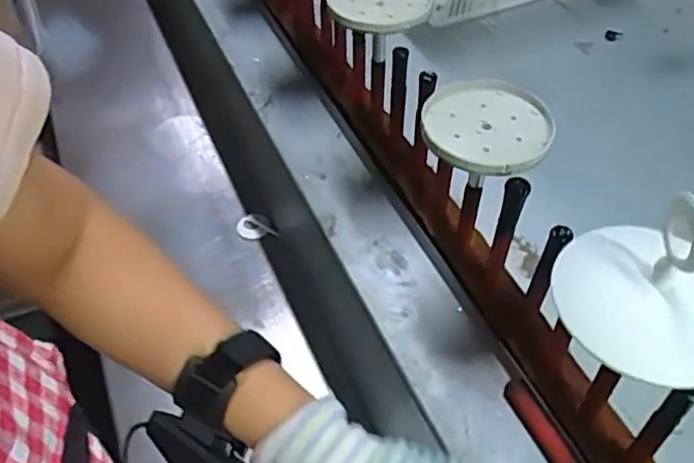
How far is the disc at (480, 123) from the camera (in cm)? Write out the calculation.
Edge pixels: (421, 129), (555, 129)
Actual size ≈ 11.5 cm
Apparent size = 555 - 421 = 134 px
Focal length ≈ 640 px
Distance from the camera = focal length · actual size / apparent size = 640 · 11.5 / 134 = 54.9 cm
